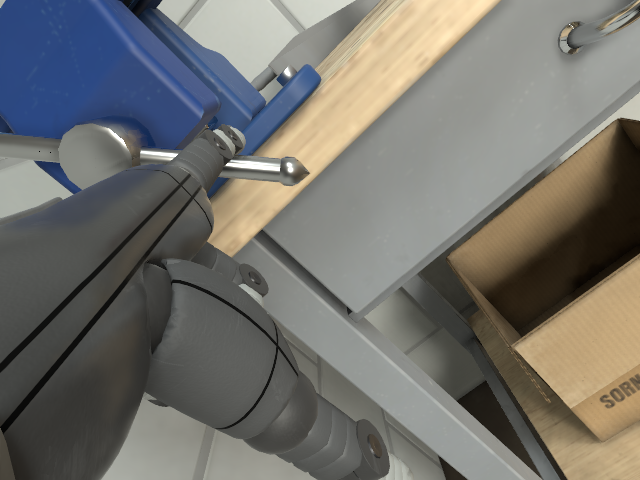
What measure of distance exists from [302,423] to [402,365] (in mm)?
343

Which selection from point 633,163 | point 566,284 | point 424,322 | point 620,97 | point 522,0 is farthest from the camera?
point 424,322

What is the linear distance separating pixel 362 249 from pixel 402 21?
171 millimetres

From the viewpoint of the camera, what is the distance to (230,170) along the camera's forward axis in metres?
0.177

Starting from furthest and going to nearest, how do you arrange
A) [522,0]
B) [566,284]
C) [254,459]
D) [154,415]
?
[566,284] → [254,459] → [154,415] → [522,0]

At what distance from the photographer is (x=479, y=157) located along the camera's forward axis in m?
0.324

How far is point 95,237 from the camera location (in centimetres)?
6.8

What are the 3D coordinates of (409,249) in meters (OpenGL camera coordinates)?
(0.073, -0.008, -0.351)

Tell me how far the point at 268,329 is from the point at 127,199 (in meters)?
0.038

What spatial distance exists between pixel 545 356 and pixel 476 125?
0.377m

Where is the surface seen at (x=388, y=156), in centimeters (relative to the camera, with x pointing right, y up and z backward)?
(5.1, 6.3, -32.2)

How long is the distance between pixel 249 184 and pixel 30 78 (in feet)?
0.397

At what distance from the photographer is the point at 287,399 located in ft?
0.286

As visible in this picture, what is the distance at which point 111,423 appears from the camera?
60mm

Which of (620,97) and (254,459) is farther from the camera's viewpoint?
(254,459)

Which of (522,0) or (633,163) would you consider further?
(633,163)

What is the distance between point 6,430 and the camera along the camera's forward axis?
0.046m

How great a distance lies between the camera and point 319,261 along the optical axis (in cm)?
35.3

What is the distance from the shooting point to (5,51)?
19.5cm

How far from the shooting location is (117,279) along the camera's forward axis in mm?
66

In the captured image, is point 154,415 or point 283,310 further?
point 154,415

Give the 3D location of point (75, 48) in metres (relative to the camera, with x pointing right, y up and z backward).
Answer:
(-0.107, 0.084, -0.188)

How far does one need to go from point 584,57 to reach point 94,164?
319 mm
